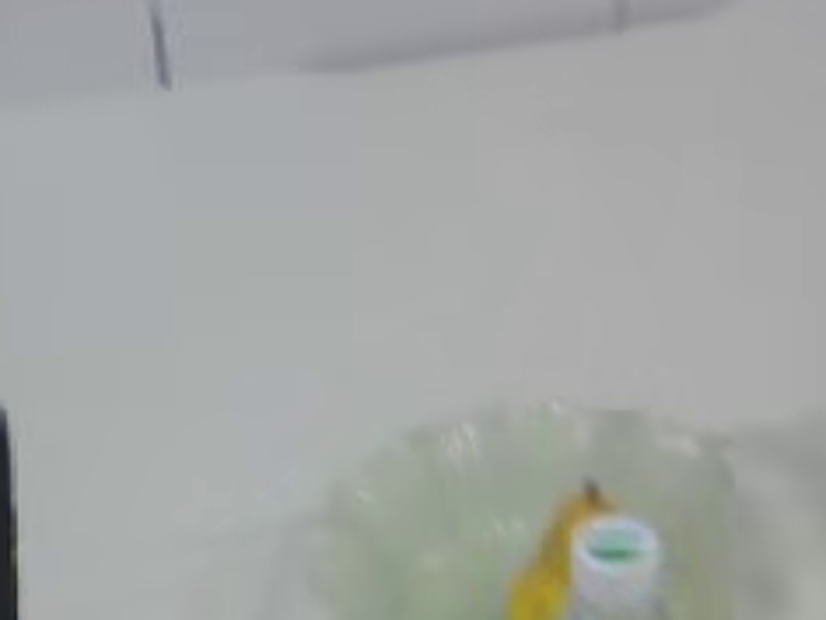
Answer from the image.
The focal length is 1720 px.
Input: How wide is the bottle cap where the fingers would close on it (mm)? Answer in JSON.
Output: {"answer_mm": 31}
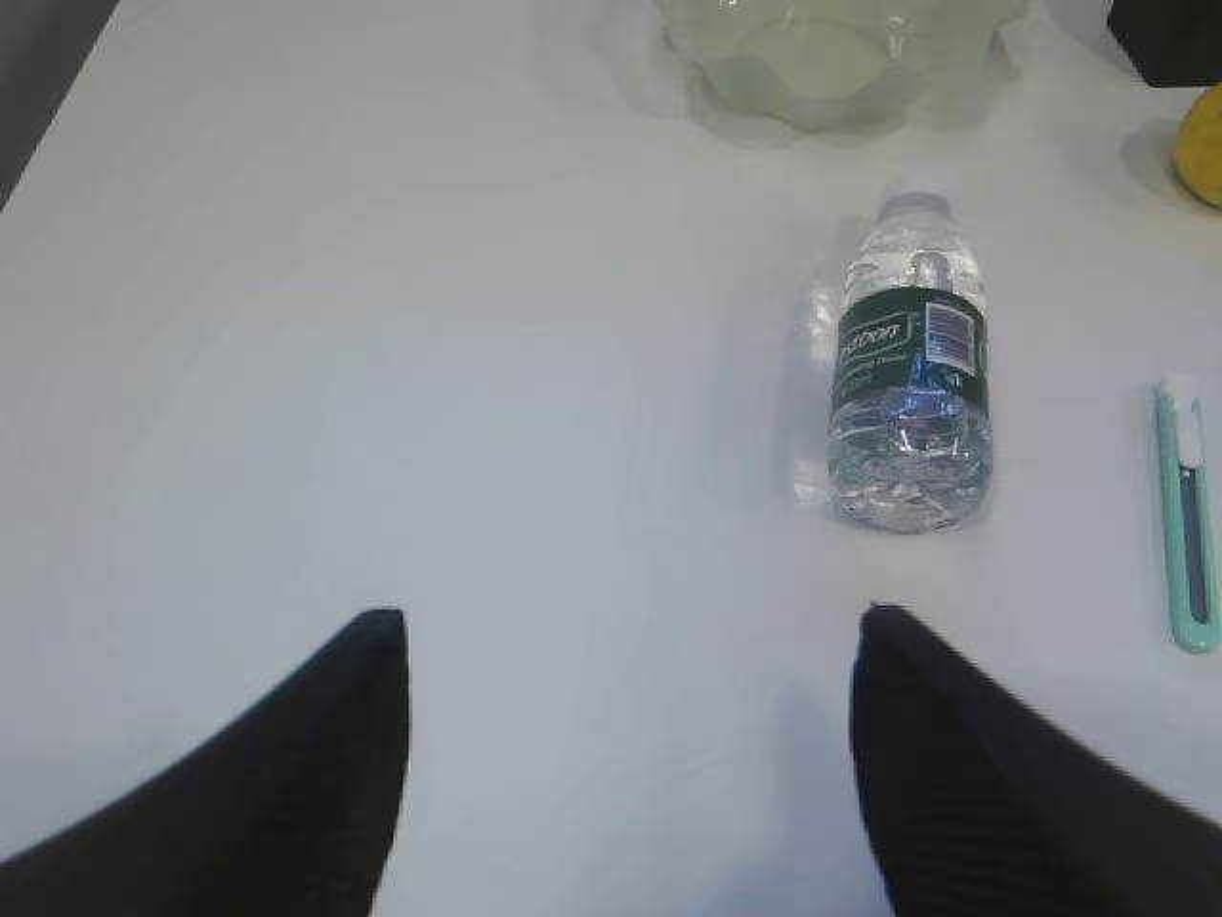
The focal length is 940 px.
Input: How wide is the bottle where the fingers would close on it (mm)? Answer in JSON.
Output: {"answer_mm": 55}
